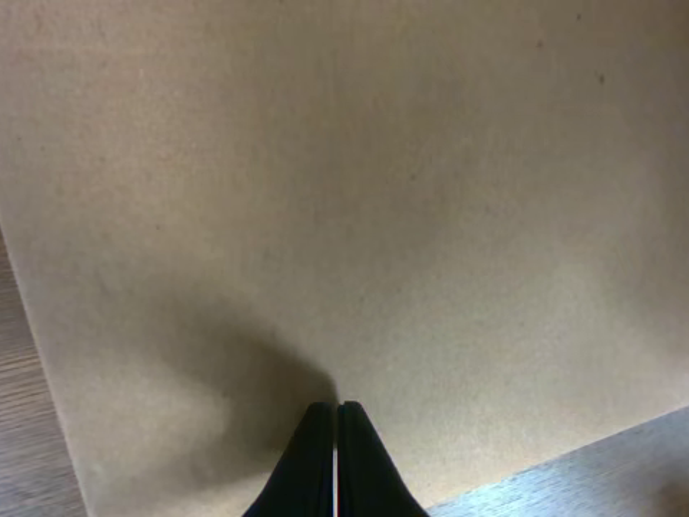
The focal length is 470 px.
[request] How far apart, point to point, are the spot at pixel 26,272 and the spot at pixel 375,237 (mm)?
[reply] 67 mm
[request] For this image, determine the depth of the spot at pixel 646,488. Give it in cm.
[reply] 27.9 cm
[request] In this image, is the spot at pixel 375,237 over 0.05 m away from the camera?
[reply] yes
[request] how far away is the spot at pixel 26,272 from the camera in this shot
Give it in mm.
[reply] 85 mm
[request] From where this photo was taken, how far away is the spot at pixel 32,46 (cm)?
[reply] 8.0 cm
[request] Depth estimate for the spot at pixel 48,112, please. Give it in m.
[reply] 0.082 m
